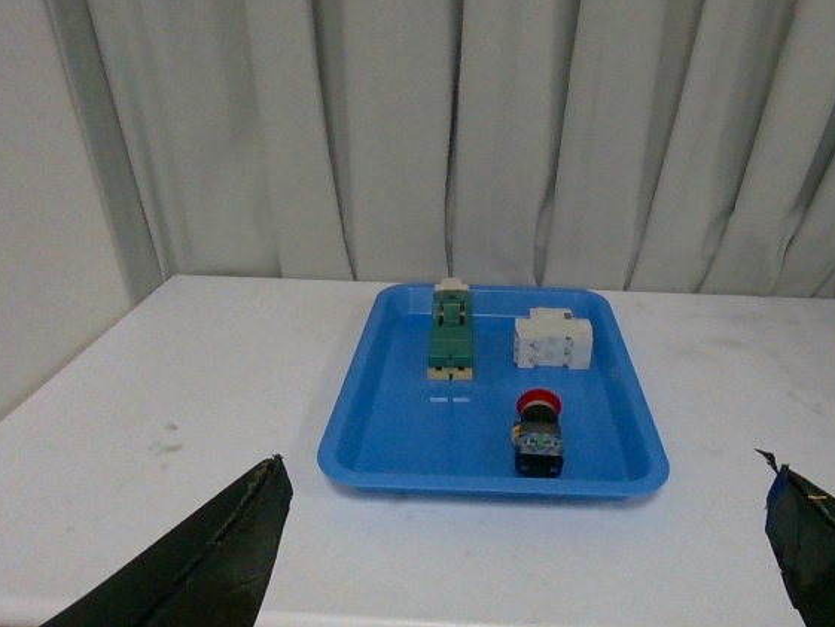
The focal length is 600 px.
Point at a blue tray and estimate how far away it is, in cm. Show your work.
Location: (405, 431)
Endpoints: (344, 385), (643, 397)
Span in pixels = sqrt((643 - 344)^2 + (397 - 385)^2) = 299 px
Physical span: about 25.7 cm
Depth = focal length * physical span / span in pixels = 600 * 25.7 / 299 = 51.6 cm
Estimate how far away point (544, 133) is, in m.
0.62
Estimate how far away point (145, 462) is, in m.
0.47
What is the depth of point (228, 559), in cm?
8.0
